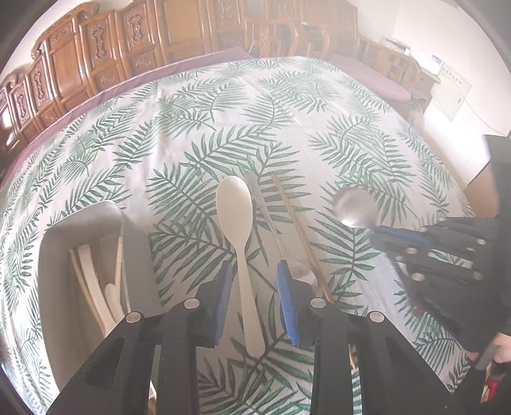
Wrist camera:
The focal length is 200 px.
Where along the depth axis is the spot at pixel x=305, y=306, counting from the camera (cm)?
7.8 cm.
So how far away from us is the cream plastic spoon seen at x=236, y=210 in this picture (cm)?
17.2 cm.
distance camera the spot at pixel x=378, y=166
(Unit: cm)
22.6 cm.
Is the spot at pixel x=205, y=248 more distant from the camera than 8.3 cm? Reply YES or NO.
YES.
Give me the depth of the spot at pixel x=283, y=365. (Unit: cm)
12.3 cm.
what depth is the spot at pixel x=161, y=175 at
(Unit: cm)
20.6 cm.
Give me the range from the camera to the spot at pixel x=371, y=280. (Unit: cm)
15.6 cm.
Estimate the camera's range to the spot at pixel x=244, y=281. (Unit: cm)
15.1 cm.
